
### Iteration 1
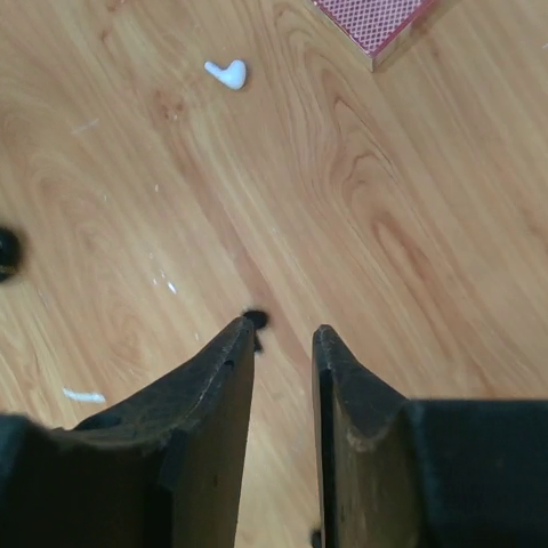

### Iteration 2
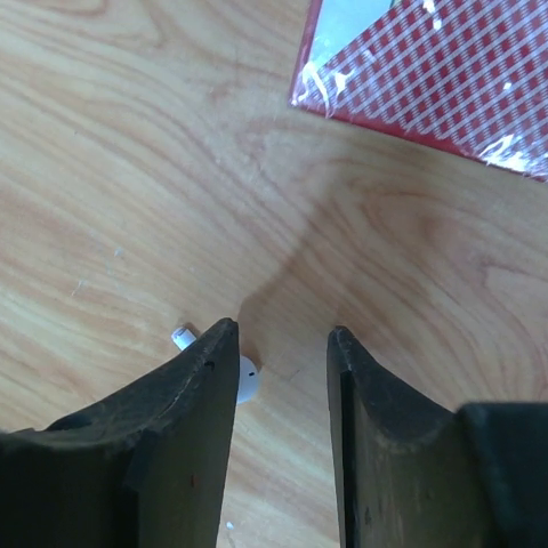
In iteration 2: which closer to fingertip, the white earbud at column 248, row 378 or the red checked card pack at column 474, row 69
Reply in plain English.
That's the white earbud.

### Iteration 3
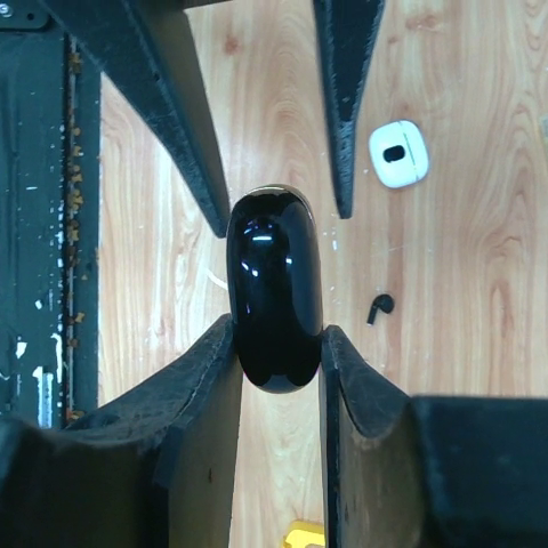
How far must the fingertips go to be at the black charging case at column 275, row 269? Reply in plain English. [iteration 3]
Around 3.9cm, I'd say.
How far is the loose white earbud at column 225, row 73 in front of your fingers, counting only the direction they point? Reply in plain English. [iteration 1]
About 22.8cm.
